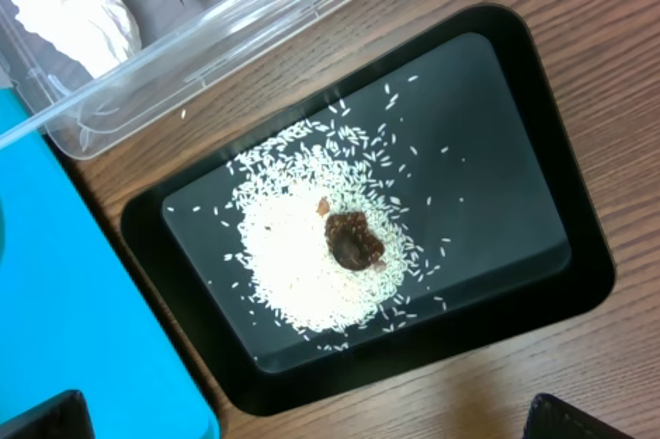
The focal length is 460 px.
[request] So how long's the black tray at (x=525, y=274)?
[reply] Approximately 11.2 inches
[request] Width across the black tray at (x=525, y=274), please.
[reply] Approximately 7.8 inches
